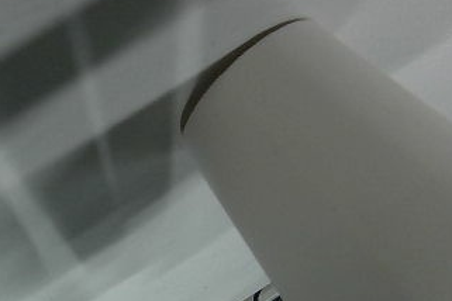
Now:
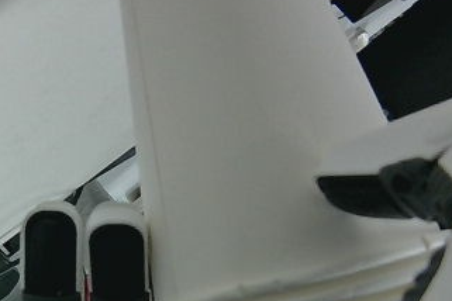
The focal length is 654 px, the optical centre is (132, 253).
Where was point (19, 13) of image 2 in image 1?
[156, 242]
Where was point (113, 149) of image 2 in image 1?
out of view
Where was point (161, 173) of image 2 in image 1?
out of view
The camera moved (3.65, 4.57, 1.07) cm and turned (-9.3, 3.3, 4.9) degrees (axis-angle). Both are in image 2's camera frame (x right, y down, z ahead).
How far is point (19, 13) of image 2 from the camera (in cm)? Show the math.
Match in image 1: (156, 242)
Lens distortion: small
With the camera's turn undone = (156, 242) rotated by (9.3, -3.3, -4.9) degrees = (113, 134)
Disparity in y = 134 - 13 = 121 px
Pixels from centre = 134 - 253 = -119 px
Depth = (focal length * move down - pixels from centre * move ahead) / disparity = (654 * 4.57 - (-119) * 1.07) / 121 = (2988.78 - (-127.33)) / 121 = 3116.11 / 121 = 25.8 cm
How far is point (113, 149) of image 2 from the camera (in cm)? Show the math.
Match in image 1: out of view, so can't triangulate
Depth ~ 47.9 cm
